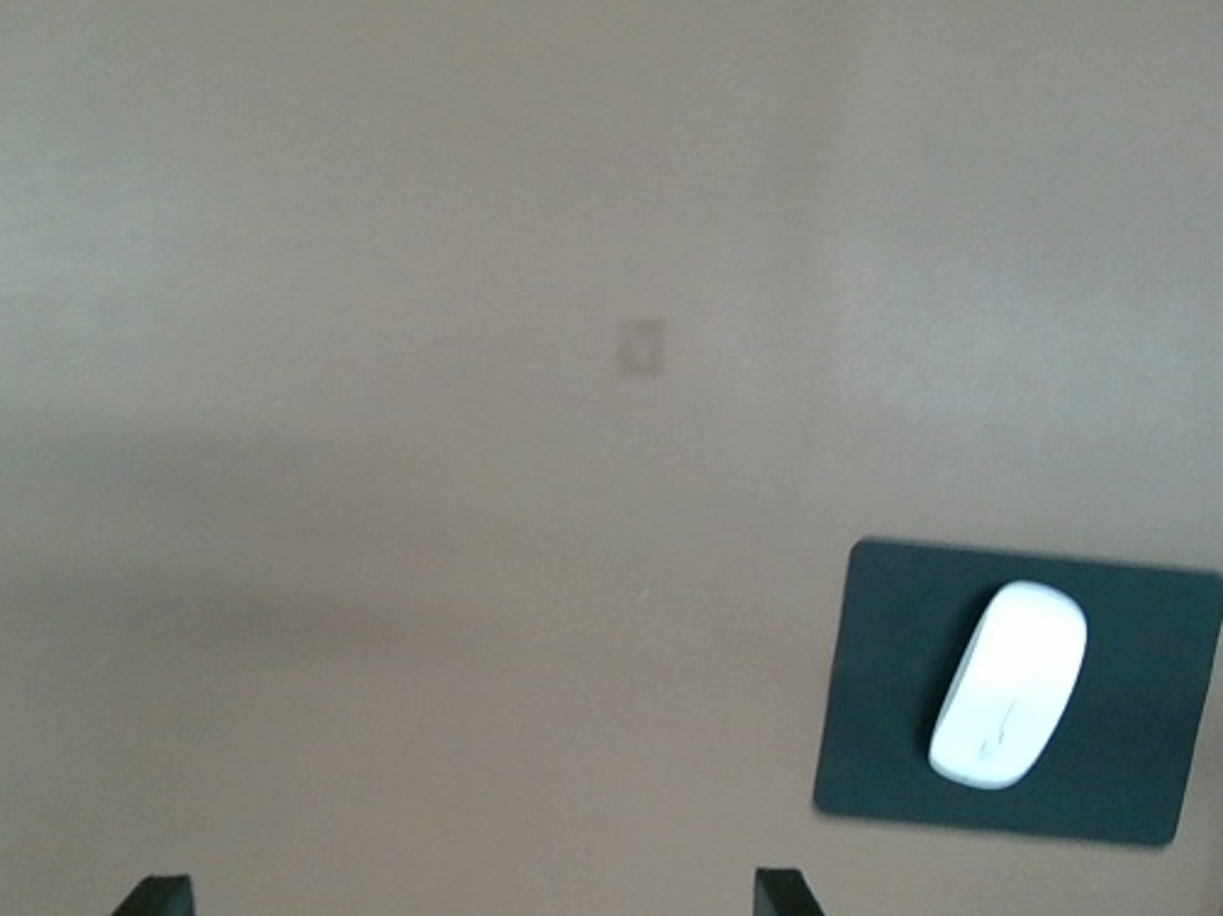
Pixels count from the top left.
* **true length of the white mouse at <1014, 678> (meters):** 0.12
